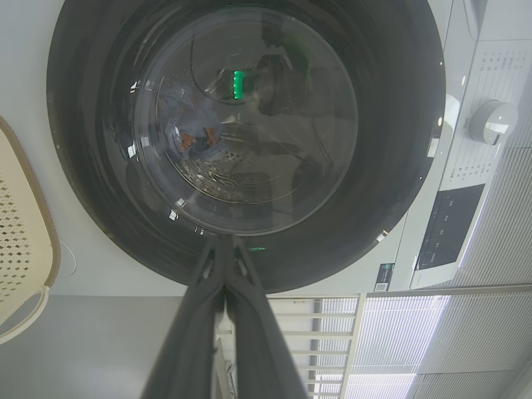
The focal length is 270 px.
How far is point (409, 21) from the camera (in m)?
0.264
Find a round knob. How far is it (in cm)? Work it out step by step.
Pixel: (494, 119)
Opposite edges: (488, 144), (498, 101)
Span in pixels = sqrt((498 - 488)**2 + (144 - 101)**2) = 44 px
Actual span ~ 5.4 cm
Distance from the camera = focal length * actual span / span in pixels = 270 * 5.4 / 44 = 33.1 cm
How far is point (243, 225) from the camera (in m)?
0.425
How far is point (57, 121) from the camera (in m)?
0.333
